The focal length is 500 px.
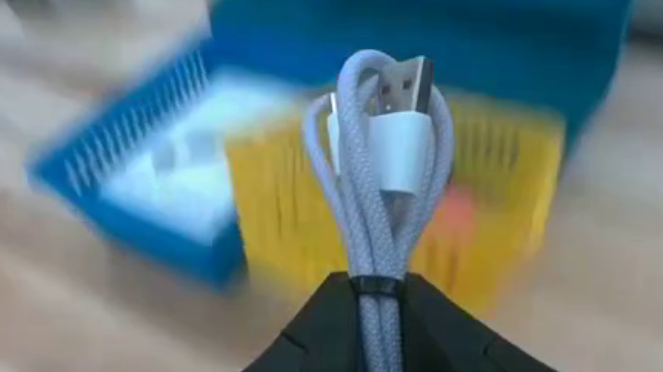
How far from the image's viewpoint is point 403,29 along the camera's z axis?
0.45m

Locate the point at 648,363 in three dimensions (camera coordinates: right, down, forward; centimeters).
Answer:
(14.5, 8.1, 22.5)

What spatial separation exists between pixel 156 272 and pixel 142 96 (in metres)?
0.11

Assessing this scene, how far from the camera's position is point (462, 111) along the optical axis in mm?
271

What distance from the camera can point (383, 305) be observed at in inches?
3.66

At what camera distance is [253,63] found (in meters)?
0.33

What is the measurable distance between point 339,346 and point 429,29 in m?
0.42

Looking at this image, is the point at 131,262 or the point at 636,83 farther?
the point at 636,83

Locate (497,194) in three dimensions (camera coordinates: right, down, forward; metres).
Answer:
(0.093, 0.005, 0.280)

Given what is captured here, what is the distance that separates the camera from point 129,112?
0.29 meters

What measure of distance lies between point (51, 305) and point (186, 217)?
0.293ft

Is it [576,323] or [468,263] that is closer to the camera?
[468,263]

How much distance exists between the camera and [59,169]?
0.836 feet

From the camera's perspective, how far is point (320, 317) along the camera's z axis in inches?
3.17

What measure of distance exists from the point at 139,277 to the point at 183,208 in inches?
1.99

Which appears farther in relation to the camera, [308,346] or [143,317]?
[143,317]

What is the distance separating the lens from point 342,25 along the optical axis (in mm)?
454

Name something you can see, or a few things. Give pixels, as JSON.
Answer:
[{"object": "coiled pale grey USB cable", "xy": [380, 156]}]
